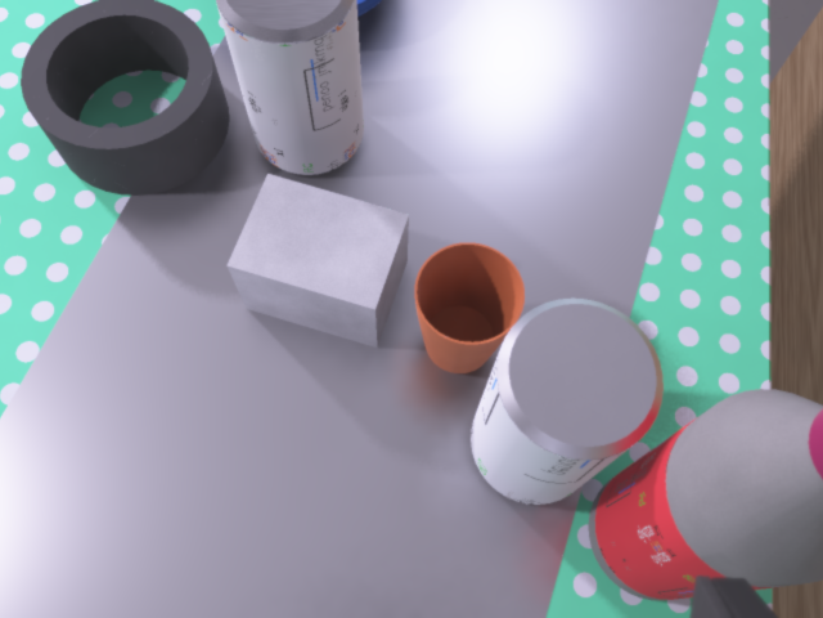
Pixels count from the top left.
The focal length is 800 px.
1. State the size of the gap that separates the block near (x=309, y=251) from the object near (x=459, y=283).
Approximately 1.6 cm
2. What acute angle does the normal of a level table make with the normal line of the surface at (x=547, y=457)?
Approximately 89 deg
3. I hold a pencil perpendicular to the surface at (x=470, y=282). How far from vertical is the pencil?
Approximately 83 deg
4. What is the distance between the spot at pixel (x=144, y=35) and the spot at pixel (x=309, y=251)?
Approximately 18.5 cm
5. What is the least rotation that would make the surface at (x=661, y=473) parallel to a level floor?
Approximately 90 deg
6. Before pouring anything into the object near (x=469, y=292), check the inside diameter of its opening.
Approximately 5.0 cm
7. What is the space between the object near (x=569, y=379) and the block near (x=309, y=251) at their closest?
Approximately 6.5 cm
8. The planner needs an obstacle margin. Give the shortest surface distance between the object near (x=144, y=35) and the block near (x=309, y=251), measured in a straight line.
Approximately 6.0 cm
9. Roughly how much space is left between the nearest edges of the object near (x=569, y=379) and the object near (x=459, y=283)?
Approximately 0.9 cm
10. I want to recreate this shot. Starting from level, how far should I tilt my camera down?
Approximately 68 deg
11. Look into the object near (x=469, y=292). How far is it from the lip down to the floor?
Approximately 6.2 cm
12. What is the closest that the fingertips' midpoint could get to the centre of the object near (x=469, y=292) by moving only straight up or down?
Approximately 14.9 cm
